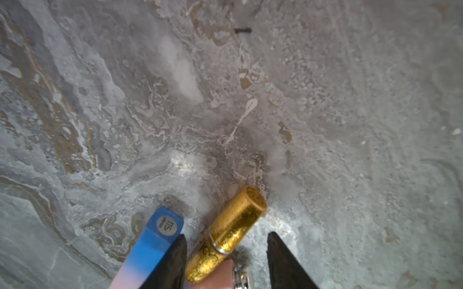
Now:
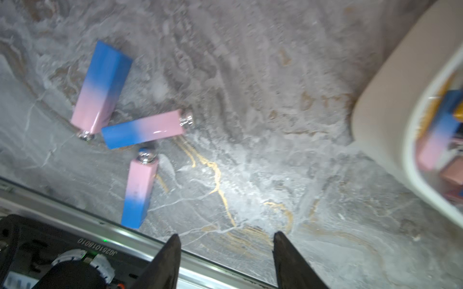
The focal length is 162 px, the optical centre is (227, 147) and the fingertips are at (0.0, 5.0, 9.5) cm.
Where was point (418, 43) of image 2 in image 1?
out of view
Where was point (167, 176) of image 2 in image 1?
out of view
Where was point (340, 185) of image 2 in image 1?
out of view
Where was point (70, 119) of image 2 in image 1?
[101, 265]
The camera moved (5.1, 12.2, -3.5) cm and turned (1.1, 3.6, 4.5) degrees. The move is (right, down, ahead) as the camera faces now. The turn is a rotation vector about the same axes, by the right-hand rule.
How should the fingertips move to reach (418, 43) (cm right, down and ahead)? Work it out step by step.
In image 1: out of view, so can't triangulate
Depth ≈ 11.7 cm
Right of the camera ≈ 13.8 cm
Down from the camera ≈ -7.1 cm
Offset = (right, down, depth) - fingertips = (13.8, -7.1, 11.7) - (0.0, 5.0, 9.5) = (13.8, -12.1, 2.2) cm
If I closed now, would that point be between the fingertips? no
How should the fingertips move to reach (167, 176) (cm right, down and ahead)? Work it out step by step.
In image 1: out of view, so can't triangulate
Depth ≈ 17.1 cm
Right of the camera ≈ -6.3 cm
Down from the camera ≈ 2.9 cm
Offset = (right, down, depth) - fingertips = (-6.3, 2.9, 17.1) - (0.0, 5.0, 9.5) = (-6.3, -2.1, 7.6) cm
If I closed now, would that point be between the fingertips? no
